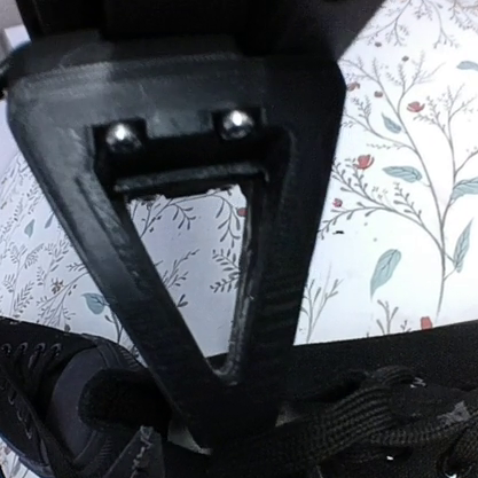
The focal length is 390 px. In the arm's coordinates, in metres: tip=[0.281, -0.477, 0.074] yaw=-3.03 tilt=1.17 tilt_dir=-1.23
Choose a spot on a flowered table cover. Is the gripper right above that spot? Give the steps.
Flowered table cover: pixel (462, 188)
Spot straight below the gripper: (306, 464)
Error right in the picture: about 0.100 m
Error up in the picture: about 0.114 m
Picture right, in the arm's axes = (cos(yaw), sin(yaw)) = (cos(-3.03), sin(-3.03)) = (-0.994, -0.111)
Picture up, in the arm's axes = (-sin(yaw), cos(yaw)) = (0.111, -0.994)
Move = error right * picture right + error up * picture up = 0.100 * (-0.994, -0.111) + 0.114 * (0.111, -0.994) = (-0.087, -0.124) m
Goal = tip + move = (0.281, -0.477) + (-0.087, -0.124) = (0.194, -0.601) m
Distance to move = sqrt((-0.087)^2 + (-0.124)^2) = 0.151 m
Lined up (within 0.02 m)? 0.151 >= 0.02, so no
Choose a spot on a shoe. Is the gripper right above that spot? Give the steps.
Shoe: pixel (24, 373)
Spot straight below the gripper: (306, 464)
Error right in the picture: about -0.137 m
Error up in the picture: about 0.044 m
Picture right, in the arm's axes = (cos(yaw), sin(yaw)) = (cos(-3.03), sin(-3.03)) = (-0.994, -0.111)
Picture up, in the arm's axes = (-sin(yaw), cos(yaw)) = (0.111, -0.994)
Move = error right * picture right + error up * picture up = -0.137 * (-0.994, -0.111) + 0.044 * (0.111, -0.994) = (0.141, -0.029) m
Goal = tip + move = (0.281, -0.477) + (0.141, -0.029) = (0.422, -0.506) m
Distance to move = sqrt(0.141^2 + (-0.029)^2) = 0.144 m
Lined up (within 0.02 m)? 0.144 >= 0.02, so no
